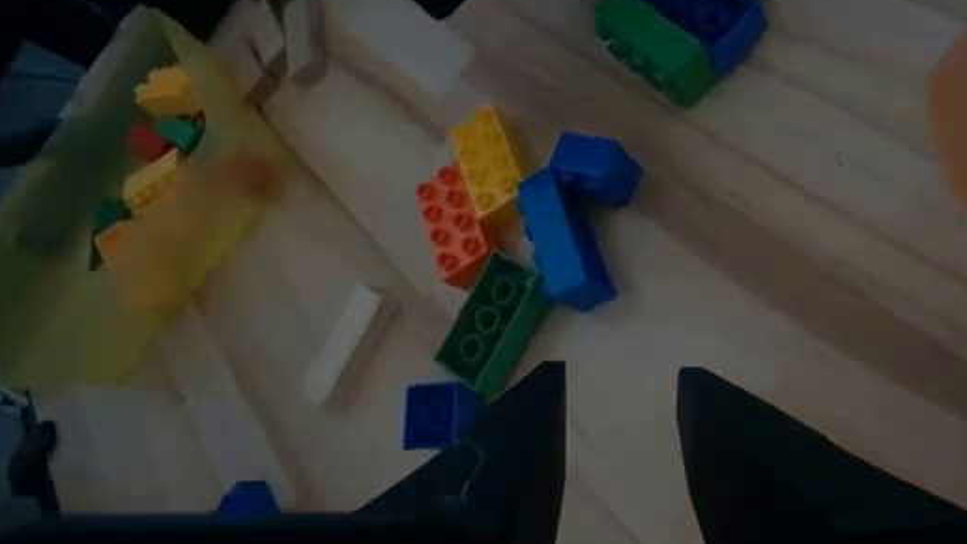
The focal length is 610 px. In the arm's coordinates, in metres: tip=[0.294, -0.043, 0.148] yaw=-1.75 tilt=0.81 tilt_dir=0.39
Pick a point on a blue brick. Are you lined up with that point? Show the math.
Blue brick: pixel (567, 257)
Spot straight below the gripper: (792, 431)
Error right in the image ≈ -0.083 m
Error up in the image ≈ 0.076 m
Image right, in the arm's axes = (cos(yaw), sin(yaw)) = (cos(-1.75), sin(-1.75)) = (-0.178, -0.984)
Image up, in the arm's axes = (-sin(yaw), cos(yaw)) = (0.984, -0.178)
Move = error right × image right + error up × image up = -0.083 × (-0.178, -0.984) + 0.076 × (0.984, -0.178) = (0.090, 0.068) m
Goal = tip + move = (0.294, -0.043) + (0.090, 0.068) = (0.384, 0.025) m
Length of the move = √(0.090² + 0.068²) = 0.113 m
Lined up (within 0.02 m)? 0.113 ≥ 0.02, so no
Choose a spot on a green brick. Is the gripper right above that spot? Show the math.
Green brick: pixel (649, 43)
Spot straight below the gripper: (792, 431)
Error right in the image ≈ -0.041 m
Error up in the image ≈ 0.176 m
Image right, in the arm's axes = (cos(yaw), sin(yaw)) = (cos(-1.75), sin(-1.75)) = (-0.178, -0.984)
Image up, in the arm's axes = (-sin(yaw), cos(yaw)) = (0.984, -0.178)
Move = error right × image right + error up × image up = -0.041 × (-0.178, -0.984) + 0.176 × (0.984, -0.178) = (0.180, 0.009) m
Goal = tip + move = (0.294, -0.043) + (0.180, 0.009) = (0.474, -0.034) m
Length of the move = √(0.180² + 0.009²) = 0.180 m
Lined up (within 0.02 m)? 0.180 ≥ 0.02, so no
